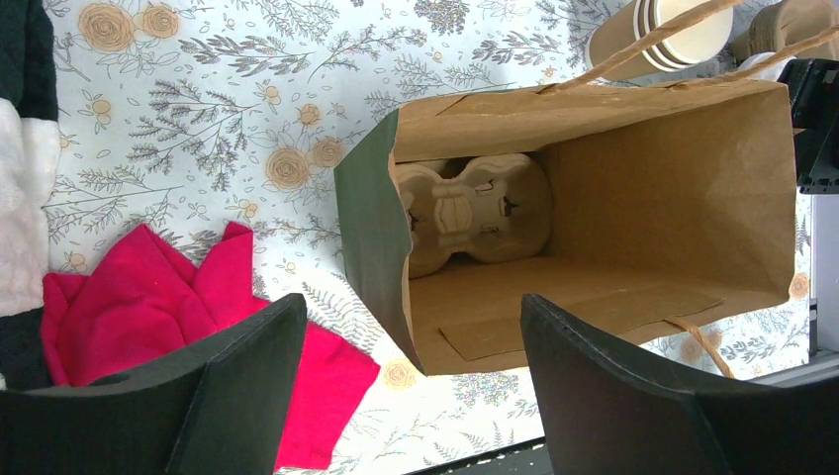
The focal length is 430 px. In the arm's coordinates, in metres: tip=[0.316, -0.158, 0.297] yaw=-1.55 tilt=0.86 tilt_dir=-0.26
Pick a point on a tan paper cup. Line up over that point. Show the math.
Tan paper cup: at (612, 37)
Spot straight below the gripper: (401, 287)
Error right in the picture ≈ 0.279 m
Error up in the picture ≈ 0.212 m
Picture right, in the arm's axes = (cos(yaw), sin(yaw)) = (cos(-1.55), sin(-1.55)) = (0.021, -1.000)
Picture up, in the arm's axes = (-sin(yaw), cos(yaw)) = (1.000, 0.021)
Move = error right × picture right + error up × picture up = 0.279 × (0.021, -1.000) + 0.212 × (1.000, 0.021) = (0.218, -0.275) m
New position = tip + move = (0.316, -0.158) + (0.218, -0.275) = (0.534, -0.433) m
Length of the move = √(0.218² + (-0.275)²) = 0.351 m
Lined up to begin with (within 0.02 m)? 0.351 ≥ 0.02, so no
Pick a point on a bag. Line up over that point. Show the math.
Bag: at (665, 157)
Spot straight below the gripper: (401, 287)
Error right in the picture ≈ 0.202 m
Error up in the picture ≈ 0.068 m
Picture right, in the arm's axes = (cos(yaw), sin(yaw)) = (cos(-1.55), sin(-1.55)) = (0.021, -1.000)
Picture up, in the arm's axes = (-sin(yaw), cos(yaw)) = (1.000, 0.021)
Move = error right × picture right + error up × picture up = 0.202 × (0.021, -1.000) + 0.068 × (1.000, 0.021) = (0.072, -0.201) m
New position = tip + move = (0.316, -0.158) + (0.072, -0.201) = (0.388, -0.359) m
Length of the move = √(0.072² + (-0.201)²) = 0.214 m
Lined up to begin with (within 0.02 m)? 0.214 ≥ 0.02, so no
